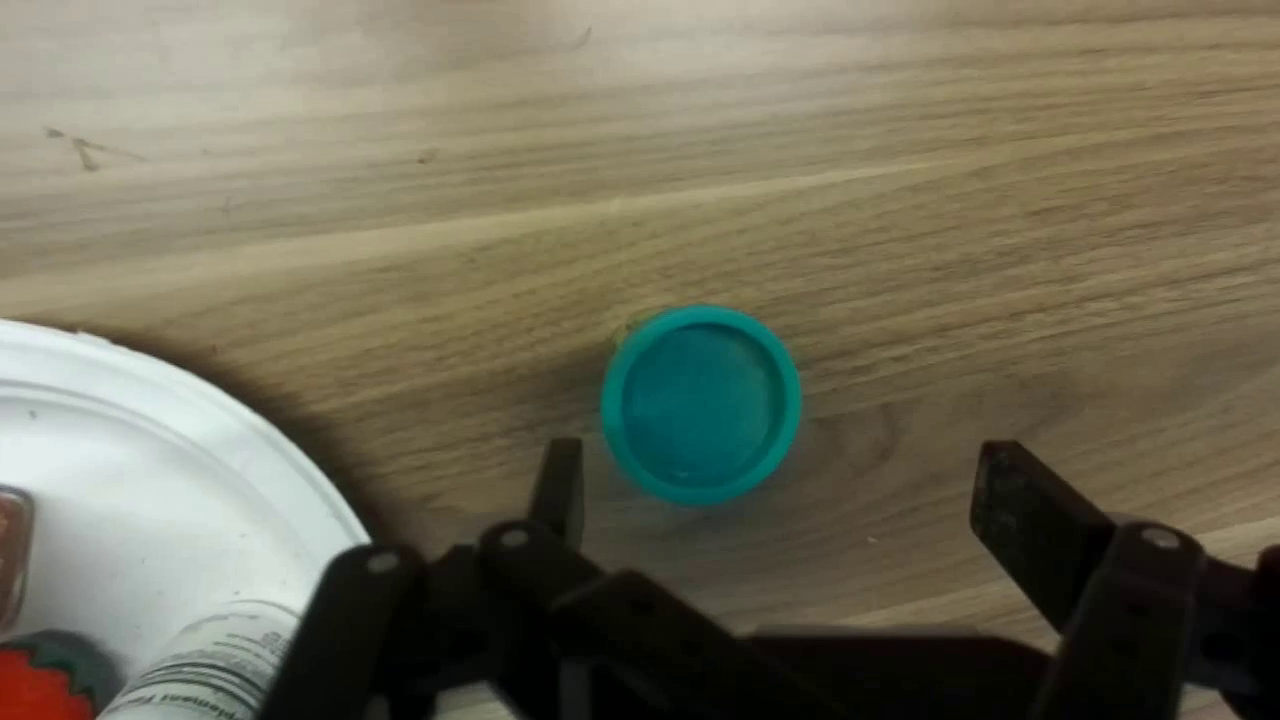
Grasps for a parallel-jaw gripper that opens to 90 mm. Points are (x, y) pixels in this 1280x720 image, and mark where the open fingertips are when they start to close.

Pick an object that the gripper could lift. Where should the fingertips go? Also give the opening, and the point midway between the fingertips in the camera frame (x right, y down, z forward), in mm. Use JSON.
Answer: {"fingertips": [[584, 464], [773, 295]], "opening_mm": 72, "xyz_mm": [10, 5, 210]}

